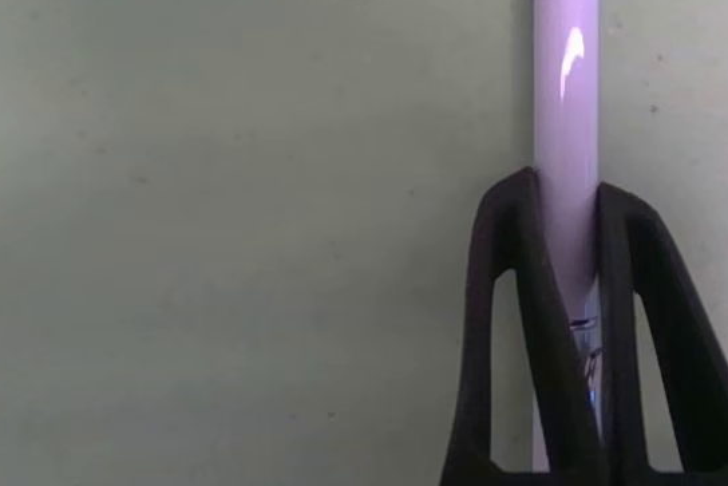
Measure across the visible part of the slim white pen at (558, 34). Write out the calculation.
True span ≈ 1.0 cm
Edge pixels: (533, 34), (598, 34)
Span in pixels = 598 - 533 = 65 px
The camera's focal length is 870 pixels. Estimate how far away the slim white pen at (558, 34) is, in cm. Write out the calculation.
Distance = focal length * true span / span in pixels = 870 * 1.0 / 65 = 13.4 cm
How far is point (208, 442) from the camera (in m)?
0.141
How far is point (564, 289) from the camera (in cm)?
13.5
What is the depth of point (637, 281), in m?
0.114
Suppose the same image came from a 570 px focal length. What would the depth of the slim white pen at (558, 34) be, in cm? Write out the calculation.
Distance = focal length * true span / span in pixels = 570 * 1.0 / 65 = 8.8 cm
